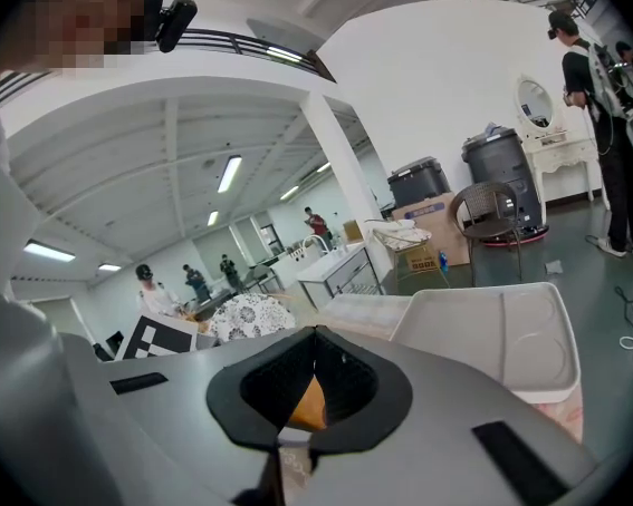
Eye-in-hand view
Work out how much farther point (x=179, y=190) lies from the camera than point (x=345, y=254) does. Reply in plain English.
Close to 0.82 m.
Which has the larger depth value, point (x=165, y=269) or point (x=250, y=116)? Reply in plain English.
The farther one is point (x=165, y=269).
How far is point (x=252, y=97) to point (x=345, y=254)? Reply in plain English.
About 2.06 m apart.
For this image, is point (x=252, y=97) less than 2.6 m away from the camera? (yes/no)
Yes.
